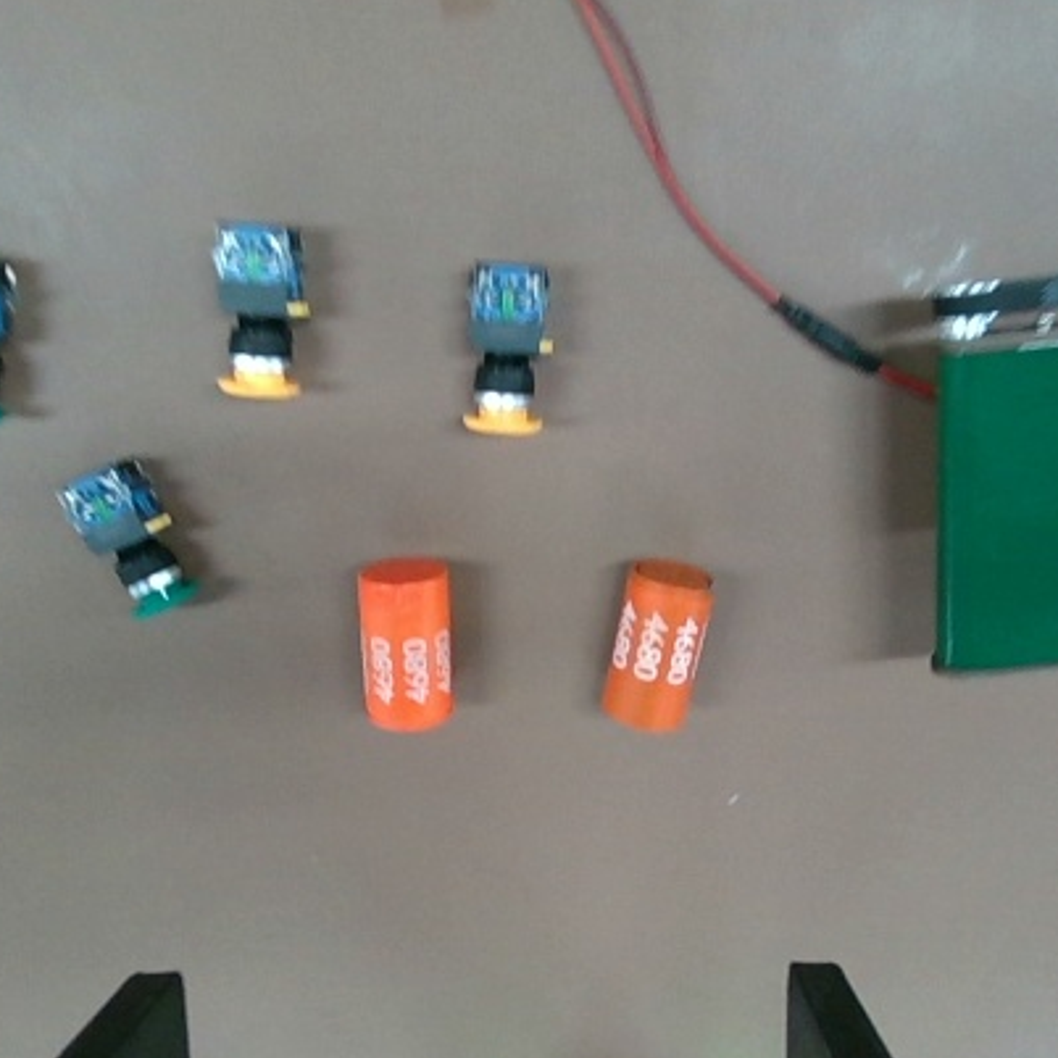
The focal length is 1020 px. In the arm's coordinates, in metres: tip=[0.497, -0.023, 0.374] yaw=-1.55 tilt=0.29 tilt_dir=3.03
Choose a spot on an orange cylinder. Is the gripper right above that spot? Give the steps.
Orange cylinder: pixel (669, 596)
Where the gripper would land: (564, 453)
Gap right in the picture ≈ 0.052 m
Gap up in the picture ≈ -0.060 m
Picture right, in the arm's axes = (cos(yaw), sin(yaw)) = (cos(-1.55), sin(-1.55)) = (0.021, -1.000)
Picture up, in the arm's axes = (-sin(yaw), cos(yaw)) = (1.000, 0.021)
Move = gap right * picture right + gap up * picture up = 0.052 * (0.021, -1.000) + (-0.060) * (1.000, 0.021) = (-0.059, -0.053) m
Goal = tip + move = (0.497, -0.023) + (-0.059, -0.053) = (0.438, -0.076) m
Length of the move = sqrt((-0.059)^2 + (-0.053)^2) = 0.079 m
Lined up (within 0.02 m)? 0.079 >= 0.02, so no
